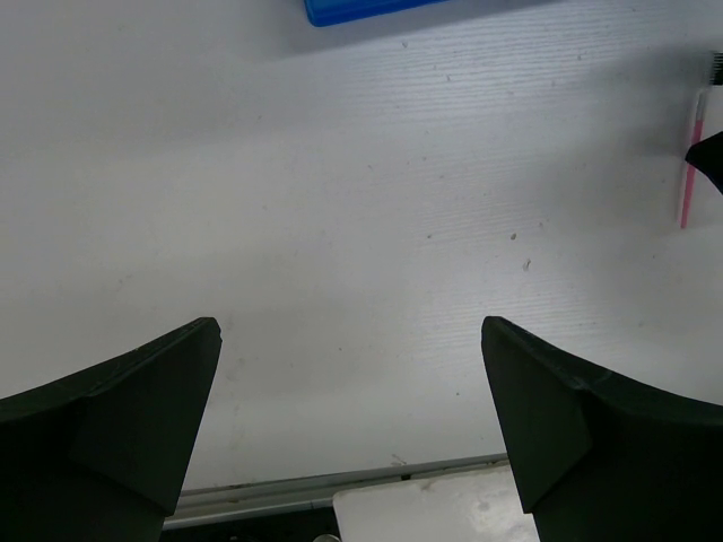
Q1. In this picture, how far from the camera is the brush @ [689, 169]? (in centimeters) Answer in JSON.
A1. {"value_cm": 35.5}

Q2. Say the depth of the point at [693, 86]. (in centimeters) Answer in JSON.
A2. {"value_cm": 34.0}

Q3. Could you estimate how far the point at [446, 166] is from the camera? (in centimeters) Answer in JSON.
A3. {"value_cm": 35.1}

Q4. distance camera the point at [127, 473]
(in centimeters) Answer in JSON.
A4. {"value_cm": 9.3}

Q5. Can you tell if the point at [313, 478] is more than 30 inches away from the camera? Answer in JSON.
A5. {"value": false}

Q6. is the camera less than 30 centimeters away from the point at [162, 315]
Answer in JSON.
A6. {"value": false}

